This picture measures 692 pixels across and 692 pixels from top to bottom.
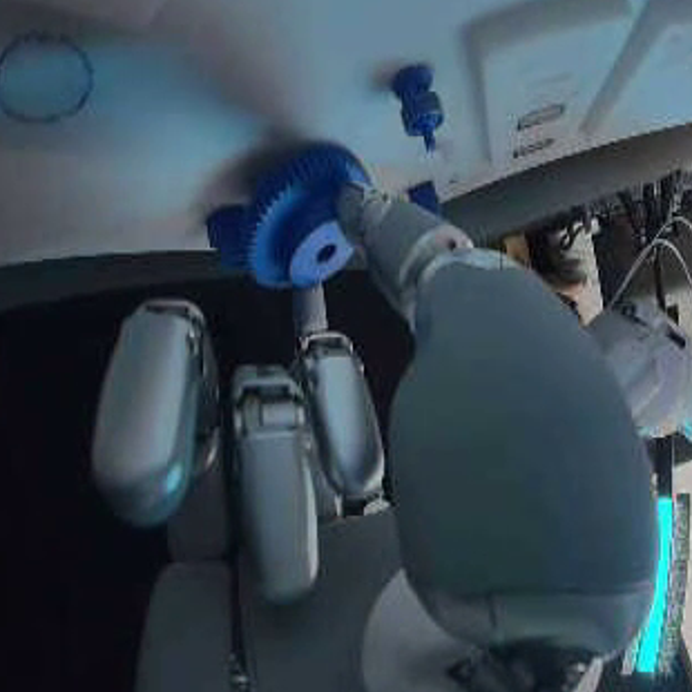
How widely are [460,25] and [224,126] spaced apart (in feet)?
0.245

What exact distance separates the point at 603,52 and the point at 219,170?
0.487 ft

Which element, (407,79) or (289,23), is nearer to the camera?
(289,23)

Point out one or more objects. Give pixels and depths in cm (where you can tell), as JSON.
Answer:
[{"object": "small blue peg", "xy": [416, 99], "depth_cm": 8.2}, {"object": "gear", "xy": [300, 213]}]

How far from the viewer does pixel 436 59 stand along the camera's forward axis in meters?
0.075

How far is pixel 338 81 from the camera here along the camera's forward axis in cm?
7.8

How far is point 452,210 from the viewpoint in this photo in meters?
0.268

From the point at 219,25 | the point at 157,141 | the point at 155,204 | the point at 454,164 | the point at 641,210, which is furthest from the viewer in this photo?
the point at 641,210

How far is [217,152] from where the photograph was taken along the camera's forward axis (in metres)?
0.093

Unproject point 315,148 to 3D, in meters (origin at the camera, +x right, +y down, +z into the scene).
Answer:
(-0.014, -0.063, 0.111)

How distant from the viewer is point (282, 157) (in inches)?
4.35

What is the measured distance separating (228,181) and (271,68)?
0.055 meters

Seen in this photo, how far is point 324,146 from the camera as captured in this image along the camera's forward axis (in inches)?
4.42

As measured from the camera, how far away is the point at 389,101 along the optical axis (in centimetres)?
9.3

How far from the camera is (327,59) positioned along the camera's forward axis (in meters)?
0.068

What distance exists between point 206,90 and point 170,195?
51mm

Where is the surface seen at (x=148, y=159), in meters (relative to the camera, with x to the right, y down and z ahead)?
(-0.065, -0.047, 0.080)

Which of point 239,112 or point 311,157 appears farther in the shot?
point 311,157
